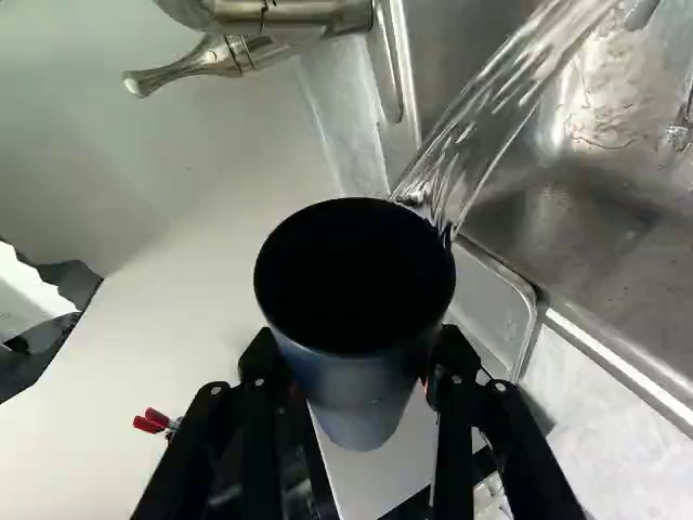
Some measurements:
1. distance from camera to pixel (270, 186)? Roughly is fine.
Pixel (270, 186) sits about 45cm away.
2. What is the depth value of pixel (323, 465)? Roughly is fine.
Roughly 40cm.
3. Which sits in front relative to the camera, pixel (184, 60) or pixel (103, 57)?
Pixel (184, 60), I think.
